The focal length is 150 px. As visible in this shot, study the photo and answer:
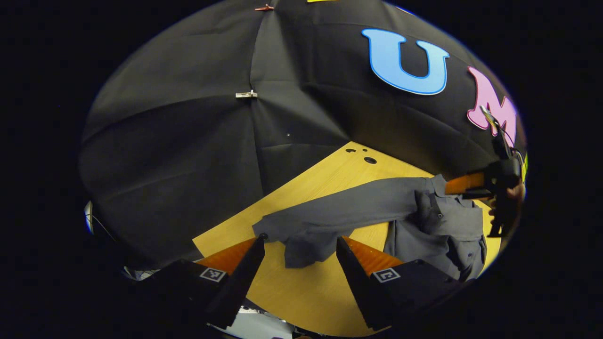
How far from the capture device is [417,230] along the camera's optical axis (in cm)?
25.8

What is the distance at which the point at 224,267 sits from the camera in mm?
78

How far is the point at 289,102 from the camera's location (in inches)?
23.62

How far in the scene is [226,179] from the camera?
0.616 metres

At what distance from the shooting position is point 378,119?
1.686 ft

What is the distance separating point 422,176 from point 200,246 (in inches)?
30.09

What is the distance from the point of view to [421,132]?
1.351 ft

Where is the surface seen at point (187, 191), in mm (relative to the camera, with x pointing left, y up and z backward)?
(479, -83, -504)

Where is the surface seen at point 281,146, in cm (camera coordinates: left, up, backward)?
(8.9, 15.2, -69.6)

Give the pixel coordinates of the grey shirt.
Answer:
[437,221]

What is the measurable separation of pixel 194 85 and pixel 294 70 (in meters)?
0.431

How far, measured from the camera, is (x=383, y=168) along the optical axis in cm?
51.2

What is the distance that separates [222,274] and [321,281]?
195mm

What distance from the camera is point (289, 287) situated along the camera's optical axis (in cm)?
17.4

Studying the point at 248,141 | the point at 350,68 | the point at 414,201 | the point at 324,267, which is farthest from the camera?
the point at 248,141

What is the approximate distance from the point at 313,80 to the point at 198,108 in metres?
0.492

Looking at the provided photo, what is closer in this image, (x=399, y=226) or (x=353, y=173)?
(x=399, y=226)

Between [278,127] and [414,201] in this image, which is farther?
[278,127]
